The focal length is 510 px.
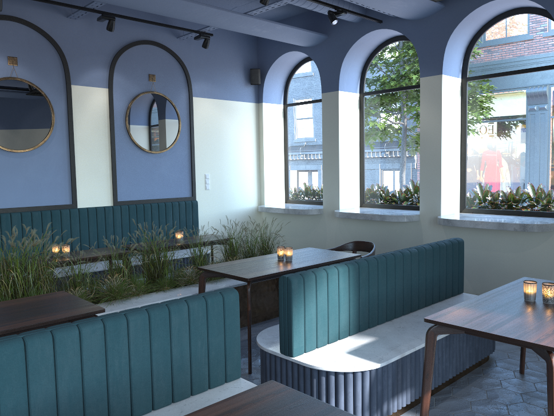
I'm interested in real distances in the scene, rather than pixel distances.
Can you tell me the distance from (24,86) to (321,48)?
12.9 ft

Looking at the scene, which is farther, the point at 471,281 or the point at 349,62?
the point at 349,62

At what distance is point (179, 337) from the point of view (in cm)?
253

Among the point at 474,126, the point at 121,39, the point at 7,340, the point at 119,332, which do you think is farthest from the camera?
the point at 121,39

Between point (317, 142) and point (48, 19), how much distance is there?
13.6 feet

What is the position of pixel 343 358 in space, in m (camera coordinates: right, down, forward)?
(0.40, 0.91, 3.07)

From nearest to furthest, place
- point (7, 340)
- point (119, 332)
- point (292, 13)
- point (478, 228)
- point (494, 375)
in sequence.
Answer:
point (7, 340), point (119, 332), point (494, 375), point (478, 228), point (292, 13)

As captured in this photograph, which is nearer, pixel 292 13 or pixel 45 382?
pixel 45 382

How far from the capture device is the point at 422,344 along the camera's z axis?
129 inches

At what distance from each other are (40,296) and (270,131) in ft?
18.1

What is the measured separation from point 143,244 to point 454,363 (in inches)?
114

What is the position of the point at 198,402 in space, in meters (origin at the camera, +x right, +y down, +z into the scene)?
(-0.39, 0.97, 2.54)

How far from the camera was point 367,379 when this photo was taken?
9.76 ft

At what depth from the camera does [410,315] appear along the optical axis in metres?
3.94

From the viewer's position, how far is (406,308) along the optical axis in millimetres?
3943

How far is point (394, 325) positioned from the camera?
370 centimetres

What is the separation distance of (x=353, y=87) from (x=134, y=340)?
5809mm

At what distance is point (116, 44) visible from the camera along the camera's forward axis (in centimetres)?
669

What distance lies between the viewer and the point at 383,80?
23.6ft

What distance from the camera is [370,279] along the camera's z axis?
11.8ft

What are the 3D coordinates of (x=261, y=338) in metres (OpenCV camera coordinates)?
(-0.10, 0.89, 3.48)

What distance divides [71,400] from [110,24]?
196 inches
